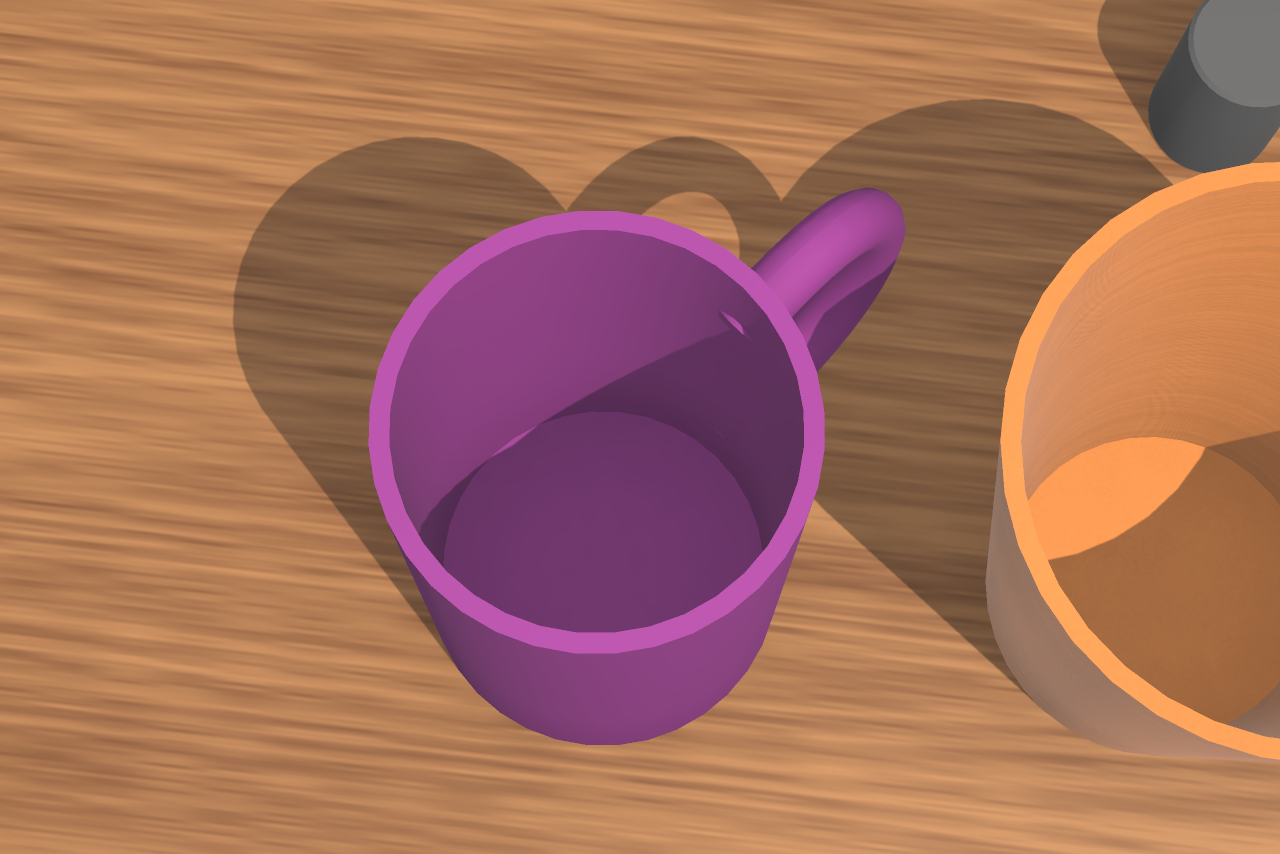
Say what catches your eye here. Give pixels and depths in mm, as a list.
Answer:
- cylinder (1220, 86): 456 mm

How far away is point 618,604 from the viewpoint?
0.467 m

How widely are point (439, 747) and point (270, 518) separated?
5.4 cm

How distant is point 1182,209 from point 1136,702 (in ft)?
0.246

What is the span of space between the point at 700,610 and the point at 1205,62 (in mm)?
167

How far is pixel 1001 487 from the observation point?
0.371 m

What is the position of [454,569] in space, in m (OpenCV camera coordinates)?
(-0.035, 0.027, 0.469)

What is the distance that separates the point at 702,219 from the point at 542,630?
0.505 feet

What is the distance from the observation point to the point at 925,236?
0.489 meters

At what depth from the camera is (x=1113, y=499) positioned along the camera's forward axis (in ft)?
1.550

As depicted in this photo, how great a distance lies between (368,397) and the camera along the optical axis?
0.481 meters

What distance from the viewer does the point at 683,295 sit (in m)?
0.391

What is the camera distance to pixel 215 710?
0.466 meters

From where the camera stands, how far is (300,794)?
1.518 feet

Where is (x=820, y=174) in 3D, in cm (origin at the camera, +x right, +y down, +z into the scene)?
(3.6, -5.0, 49.2)
